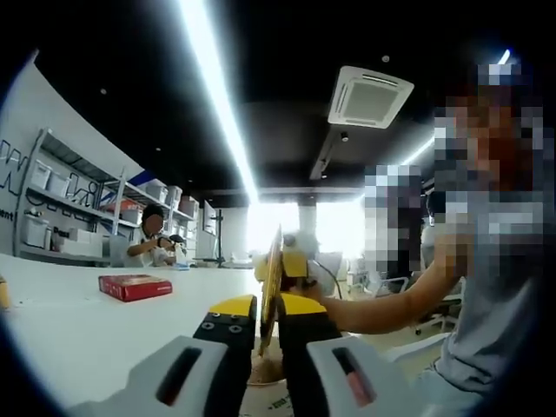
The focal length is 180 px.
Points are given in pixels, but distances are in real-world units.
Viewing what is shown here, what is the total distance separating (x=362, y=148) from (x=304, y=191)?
6.904 ft

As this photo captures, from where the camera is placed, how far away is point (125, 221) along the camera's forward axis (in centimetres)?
208.4

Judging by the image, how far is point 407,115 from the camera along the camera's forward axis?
1.885m

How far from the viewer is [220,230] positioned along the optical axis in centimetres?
227.3

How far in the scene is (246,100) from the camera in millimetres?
2012

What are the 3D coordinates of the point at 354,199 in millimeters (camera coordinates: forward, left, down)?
(5162, -2489, -328)

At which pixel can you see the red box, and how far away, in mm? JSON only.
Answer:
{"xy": [135, 286], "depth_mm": 380}

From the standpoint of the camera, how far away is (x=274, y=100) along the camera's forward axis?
2.035 m

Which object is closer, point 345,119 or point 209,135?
point 345,119

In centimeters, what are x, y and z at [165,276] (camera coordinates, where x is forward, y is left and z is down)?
(92.3, 64.8, 40.4)

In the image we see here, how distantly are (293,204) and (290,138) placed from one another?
2.759 metres

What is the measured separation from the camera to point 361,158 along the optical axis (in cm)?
330.2

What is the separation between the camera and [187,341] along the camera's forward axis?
0.176ft

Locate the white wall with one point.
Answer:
[35,130]

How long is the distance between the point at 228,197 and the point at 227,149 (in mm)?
2447

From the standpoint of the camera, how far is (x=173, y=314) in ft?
1.115

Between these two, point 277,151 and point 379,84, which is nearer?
point 379,84

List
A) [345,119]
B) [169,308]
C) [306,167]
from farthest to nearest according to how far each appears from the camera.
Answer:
[306,167] > [345,119] > [169,308]

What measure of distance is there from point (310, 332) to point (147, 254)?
1668 mm
